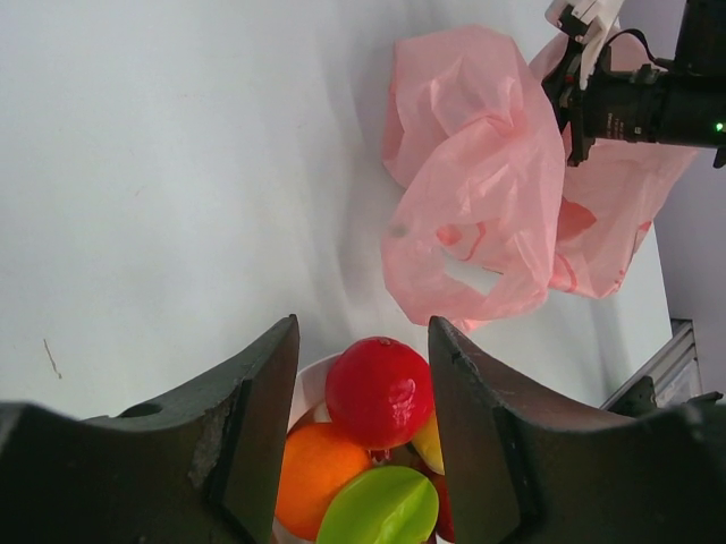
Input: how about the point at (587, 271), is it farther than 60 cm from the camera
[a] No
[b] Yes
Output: [a] No
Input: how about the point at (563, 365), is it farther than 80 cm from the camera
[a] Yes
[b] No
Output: [b] No
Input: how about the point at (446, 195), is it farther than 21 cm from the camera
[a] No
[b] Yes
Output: [b] Yes
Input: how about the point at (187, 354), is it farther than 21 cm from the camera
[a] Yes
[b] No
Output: [a] Yes
